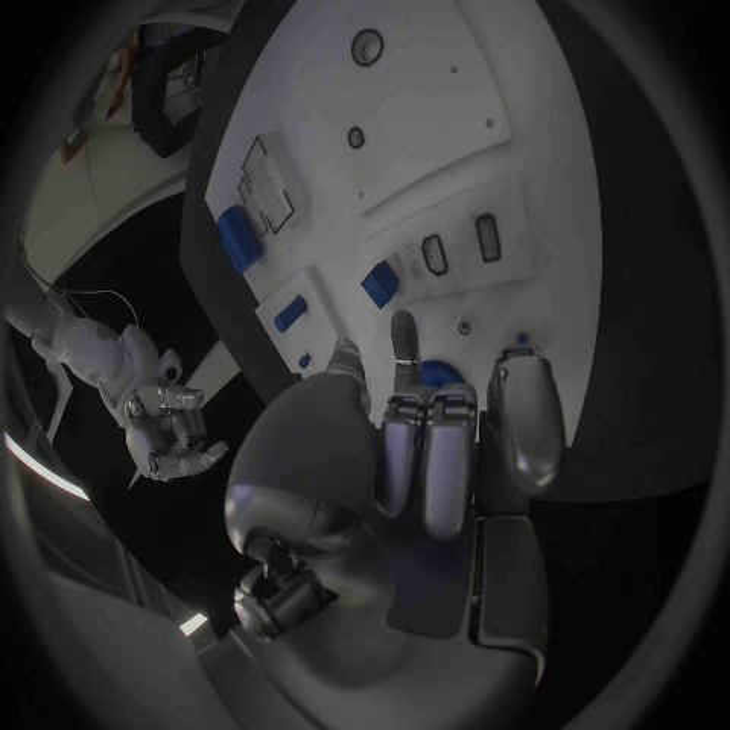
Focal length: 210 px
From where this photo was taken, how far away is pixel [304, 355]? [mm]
276 mm
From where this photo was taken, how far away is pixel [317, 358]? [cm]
26.6 cm
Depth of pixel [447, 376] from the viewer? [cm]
17.9 cm
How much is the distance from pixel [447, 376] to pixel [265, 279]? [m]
0.244 m
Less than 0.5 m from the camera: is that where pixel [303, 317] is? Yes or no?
yes
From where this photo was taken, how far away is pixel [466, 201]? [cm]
10.0 cm
